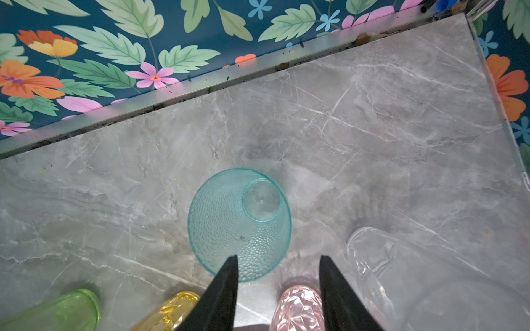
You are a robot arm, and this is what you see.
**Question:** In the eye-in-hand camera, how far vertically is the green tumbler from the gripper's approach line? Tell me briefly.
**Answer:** 6.8 inches down.

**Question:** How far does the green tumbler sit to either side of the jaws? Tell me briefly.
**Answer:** Roughly 9.8 inches to the left.

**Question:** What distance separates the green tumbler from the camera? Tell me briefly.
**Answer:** Roughly 9.0 inches.

